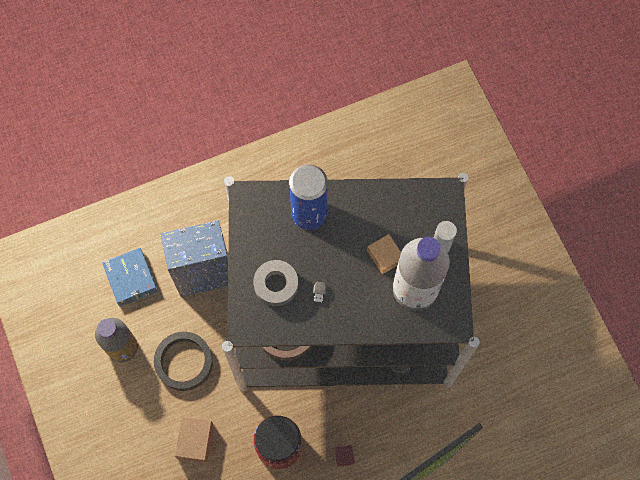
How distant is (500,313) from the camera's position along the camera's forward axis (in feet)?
6.066

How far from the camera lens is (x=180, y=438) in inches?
68.49

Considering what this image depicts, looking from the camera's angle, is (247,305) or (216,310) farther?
(216,310)

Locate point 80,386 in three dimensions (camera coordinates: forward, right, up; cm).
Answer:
(180.6, -41.6, -25.5)

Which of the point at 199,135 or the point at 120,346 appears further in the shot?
the point at 199,135

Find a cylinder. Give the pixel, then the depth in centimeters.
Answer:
[445, 234], 147.0 centimeters

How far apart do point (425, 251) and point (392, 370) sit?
51.7 cm

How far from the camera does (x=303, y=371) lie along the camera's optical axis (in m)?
1.806

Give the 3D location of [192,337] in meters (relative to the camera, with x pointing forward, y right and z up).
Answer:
(1.810, -0.222, -0.170)

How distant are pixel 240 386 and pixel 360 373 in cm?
21.1

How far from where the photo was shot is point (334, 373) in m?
1.805

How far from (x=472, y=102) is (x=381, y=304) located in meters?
0.619

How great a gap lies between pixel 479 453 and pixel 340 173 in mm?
564

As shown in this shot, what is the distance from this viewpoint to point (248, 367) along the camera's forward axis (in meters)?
1.647

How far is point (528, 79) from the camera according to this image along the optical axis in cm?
268.0

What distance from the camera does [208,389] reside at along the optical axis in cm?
180.5

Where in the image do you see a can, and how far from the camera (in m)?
(308, 196), 1.425 m

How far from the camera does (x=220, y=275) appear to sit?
5.887 feet

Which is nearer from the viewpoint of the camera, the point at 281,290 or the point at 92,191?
the point at 281,290
